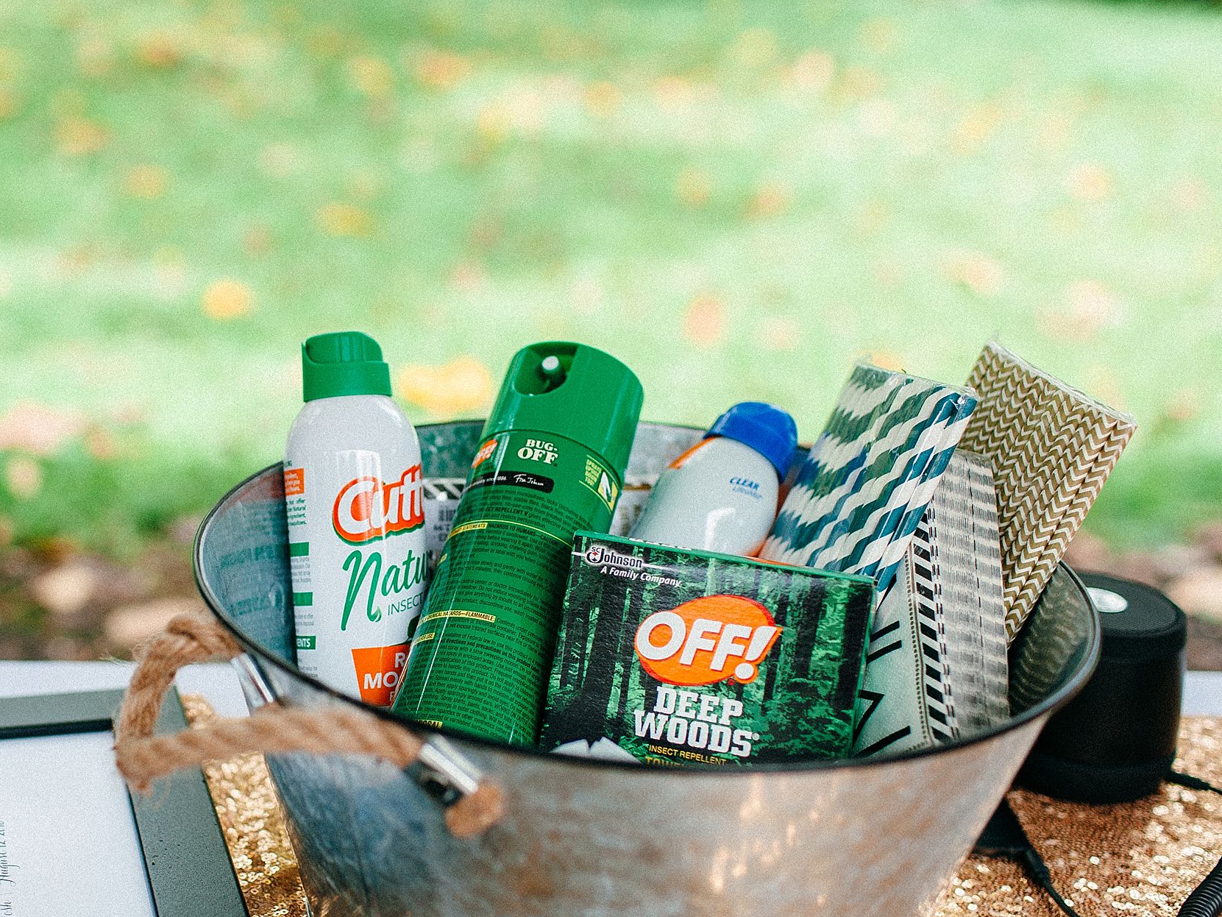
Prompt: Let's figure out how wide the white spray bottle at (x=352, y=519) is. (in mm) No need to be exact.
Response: about 54 millimetres

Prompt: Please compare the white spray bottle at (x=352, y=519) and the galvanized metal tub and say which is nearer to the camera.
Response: the galvanized metal tub

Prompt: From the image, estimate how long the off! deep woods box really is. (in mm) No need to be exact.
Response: about 110 millimetres

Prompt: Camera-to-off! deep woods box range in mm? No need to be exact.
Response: about 690 millimetres

